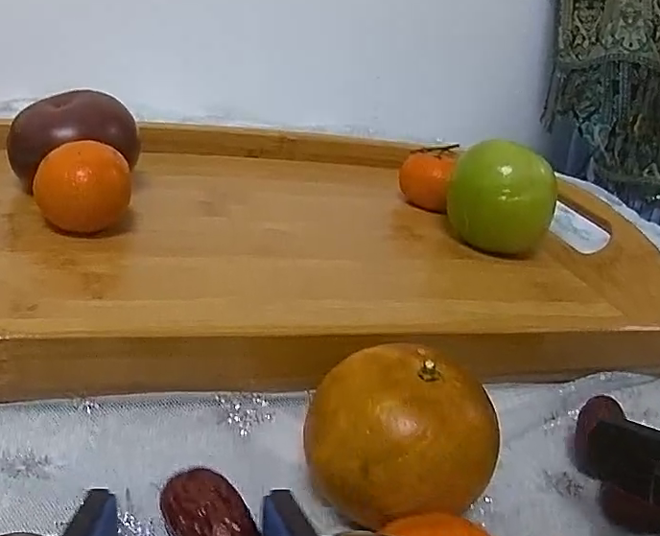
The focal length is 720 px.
> distance camera the bamboo tray at (294, 356)
Give it in centimetres. No need to be exact. Don't use digits.
twenty-two centimetres
> how far away is the dark purple fruit at (74, 131) from the camera in this shot
Give it in centimetres. No need to be exact. Don't use digits.
thirty-two centimetres
> In three-dimensional space, how far apart are the surface at (482, 232) and the red date at (208, 530)? Give it in centimetres. No need to be exact. Don't use digits.
twenty-four centimetres
> Find the depth of the red date at (208, 530). Give it in centimetres. No need to be exact. Don't use digits.
sixteen centimetres
> How far is the green apple at (500, 196) from me, looking through this camera? Give it in centimetres. No need to be exact. Don't use digits.
thirty-five centimetres
> Does the camera see the surface at (139, 352) from a shorter distance than the surface at (64, 11)?
yes
> Could you estimate how far the surface at (561, 397) is from the camera? Give it in centimetres. No need to be exact. Don't use digits.
twenty-six centimetres
> The green apple at (500, 196) to the bamboo tray at (294, 356), how far? Give it in centimetres. No need to be exact. Don't use digits.
eighteen centimetres
